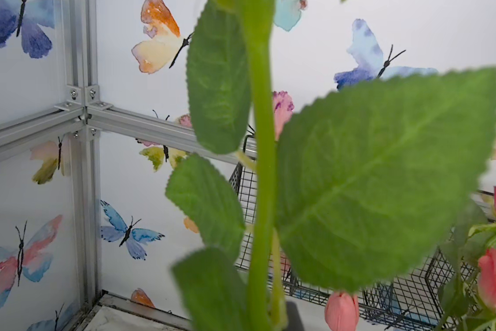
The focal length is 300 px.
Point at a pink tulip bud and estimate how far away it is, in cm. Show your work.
Position in the image: (346, 310)
Edge pixels: (324, 310), (358, 316)
Span in pixels = sqrt((358 - 324)^2 + (316 - 310)^2) = 35 px
Real span ≈ 3.5 cm
Depth = focal length * real span / span in pixels = 300 * 3.5 / 35 = 30.0 cm
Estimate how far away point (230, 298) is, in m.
0.07
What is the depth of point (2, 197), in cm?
44.2
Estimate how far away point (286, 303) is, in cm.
9.2
